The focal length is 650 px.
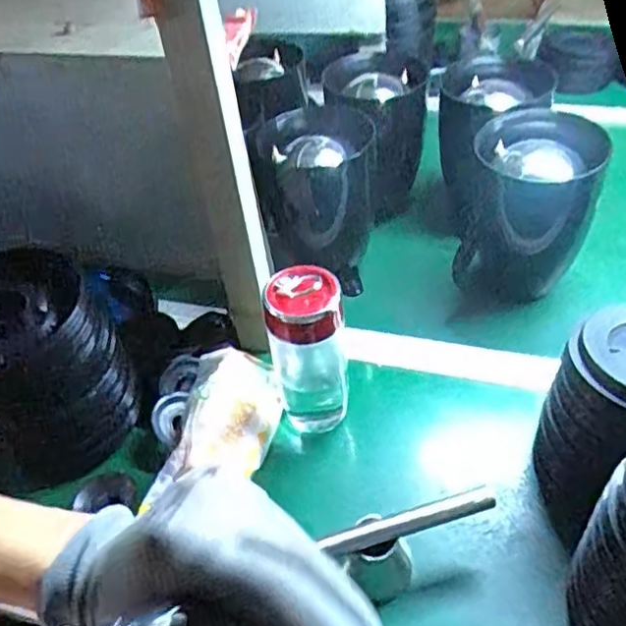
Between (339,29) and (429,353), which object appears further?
(339,29)

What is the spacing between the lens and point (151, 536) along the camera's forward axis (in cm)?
26.4

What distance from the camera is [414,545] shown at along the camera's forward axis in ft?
1.840

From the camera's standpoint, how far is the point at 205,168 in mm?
691

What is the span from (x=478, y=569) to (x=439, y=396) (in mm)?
189

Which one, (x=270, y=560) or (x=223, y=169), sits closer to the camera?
(x=270, y=560)

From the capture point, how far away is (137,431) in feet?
2.181

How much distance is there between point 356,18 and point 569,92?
0.402 meters

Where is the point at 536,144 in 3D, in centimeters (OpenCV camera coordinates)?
(24.3, -18.3, 71.0)

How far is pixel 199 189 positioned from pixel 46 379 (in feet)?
0.847

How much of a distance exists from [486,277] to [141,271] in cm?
40.5

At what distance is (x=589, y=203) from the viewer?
2.278ft

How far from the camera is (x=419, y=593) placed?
53.9cm

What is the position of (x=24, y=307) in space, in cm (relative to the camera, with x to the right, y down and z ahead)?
(-24.6, -0.5, 55.4)

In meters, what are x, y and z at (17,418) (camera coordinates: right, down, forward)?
(-0.285, 0.101, 0.627)

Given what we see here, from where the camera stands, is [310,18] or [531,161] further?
[310,18]

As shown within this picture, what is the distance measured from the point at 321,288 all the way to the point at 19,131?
46.0 centimetres

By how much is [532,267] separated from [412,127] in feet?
0.794

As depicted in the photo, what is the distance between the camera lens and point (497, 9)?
2256 mm

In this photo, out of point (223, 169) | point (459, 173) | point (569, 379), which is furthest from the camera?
point (459, 173)

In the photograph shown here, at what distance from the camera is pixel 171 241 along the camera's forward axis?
75.4cm

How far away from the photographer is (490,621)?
0.521 meters

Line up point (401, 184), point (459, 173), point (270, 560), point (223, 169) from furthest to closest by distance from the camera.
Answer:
point (401, 184), point (459, 173), point (223, 169), point (270, 560)
